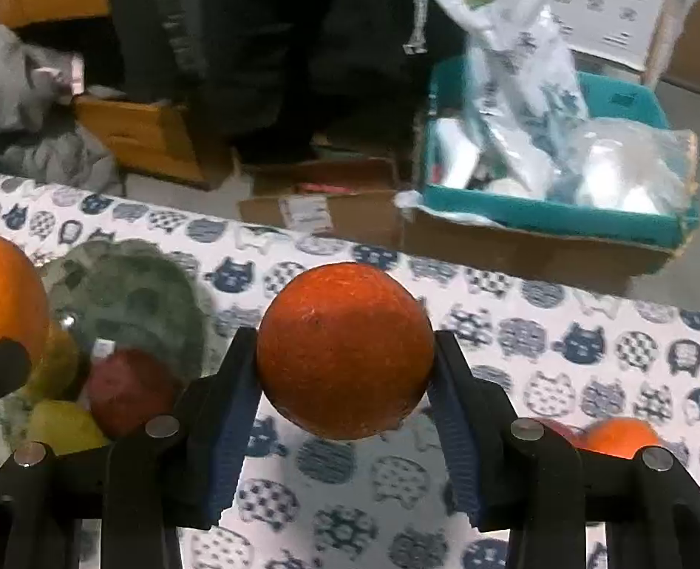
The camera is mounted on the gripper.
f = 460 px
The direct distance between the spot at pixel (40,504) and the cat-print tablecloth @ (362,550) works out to 267 mm.
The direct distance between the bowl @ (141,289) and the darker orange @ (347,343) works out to 353 mm.
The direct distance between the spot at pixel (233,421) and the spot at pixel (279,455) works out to 232 mm.
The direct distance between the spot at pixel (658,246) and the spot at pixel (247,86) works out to 552 mm.
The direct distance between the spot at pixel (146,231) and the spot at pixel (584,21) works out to 657 mm.
